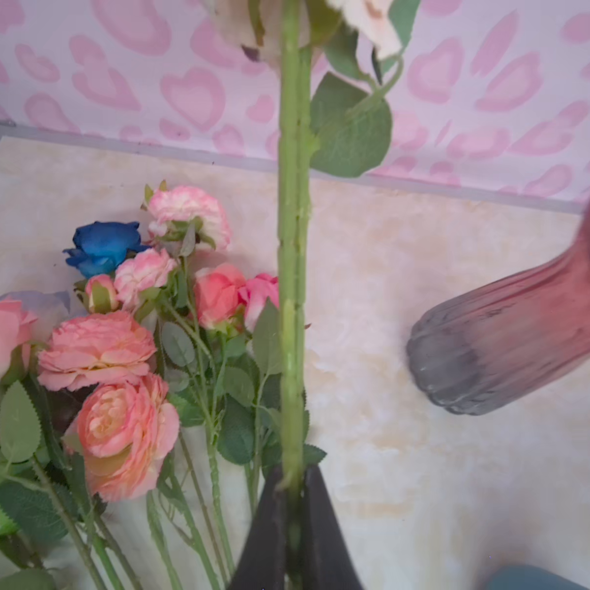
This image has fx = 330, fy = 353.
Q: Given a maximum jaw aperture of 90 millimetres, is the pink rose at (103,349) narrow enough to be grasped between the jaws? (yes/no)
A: yes
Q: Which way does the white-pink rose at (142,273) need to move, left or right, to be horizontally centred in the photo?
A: right
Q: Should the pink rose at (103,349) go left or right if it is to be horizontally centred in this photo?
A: right
